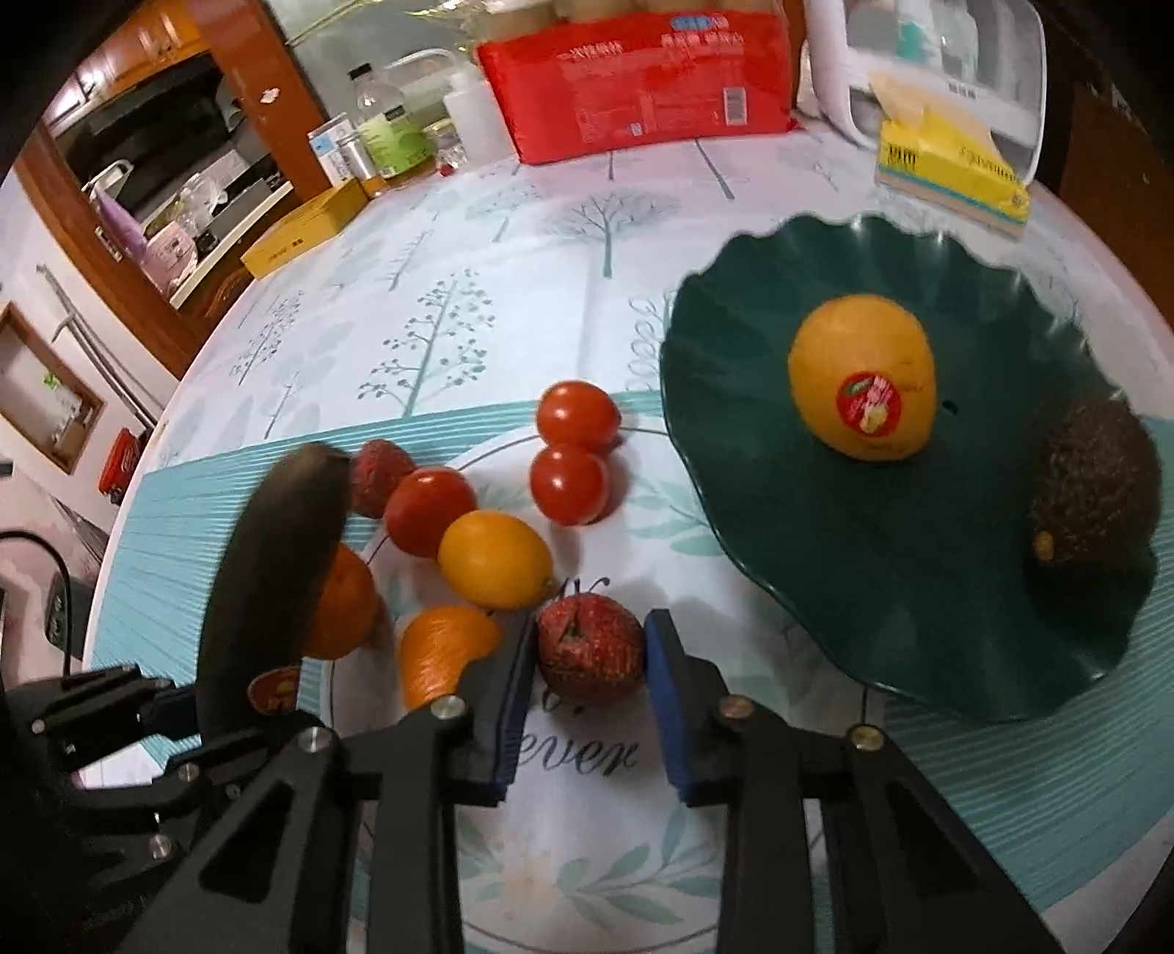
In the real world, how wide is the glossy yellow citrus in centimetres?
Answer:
Probably around 3.7 centimeters.
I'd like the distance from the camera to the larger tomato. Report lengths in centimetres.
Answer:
Maybe 14.5 centimeters.
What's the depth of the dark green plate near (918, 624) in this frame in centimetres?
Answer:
Looks like 10.3 centimeters.
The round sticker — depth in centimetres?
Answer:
Close to 10.5 centimeters.
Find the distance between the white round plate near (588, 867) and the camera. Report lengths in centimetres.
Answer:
Roughly 10.3 centimeters from the viewpoint.
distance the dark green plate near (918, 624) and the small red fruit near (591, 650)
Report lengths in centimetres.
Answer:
Close to 9.7 centimeters.
